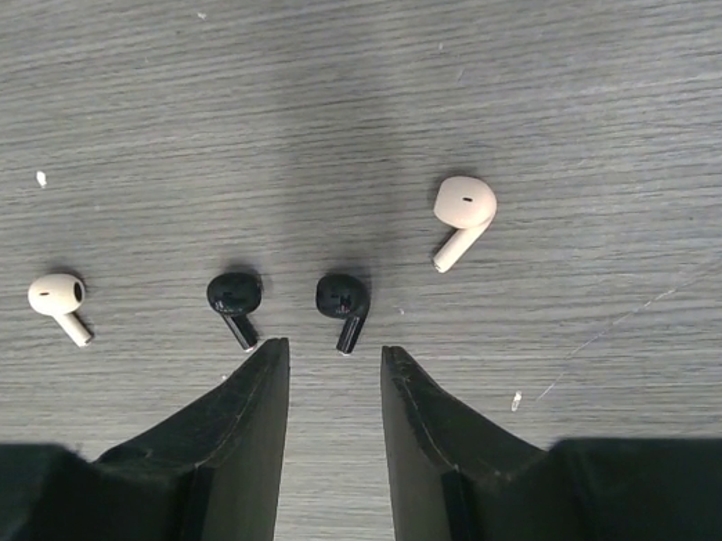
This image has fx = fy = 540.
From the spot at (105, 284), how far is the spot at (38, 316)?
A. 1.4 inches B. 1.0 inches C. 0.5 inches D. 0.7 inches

A

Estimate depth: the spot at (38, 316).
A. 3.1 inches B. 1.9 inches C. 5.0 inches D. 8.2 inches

D

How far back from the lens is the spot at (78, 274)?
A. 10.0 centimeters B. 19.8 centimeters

B

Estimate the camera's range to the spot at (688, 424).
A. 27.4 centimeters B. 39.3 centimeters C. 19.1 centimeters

C

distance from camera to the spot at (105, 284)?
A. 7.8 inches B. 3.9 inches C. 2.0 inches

A

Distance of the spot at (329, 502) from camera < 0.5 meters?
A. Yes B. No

A

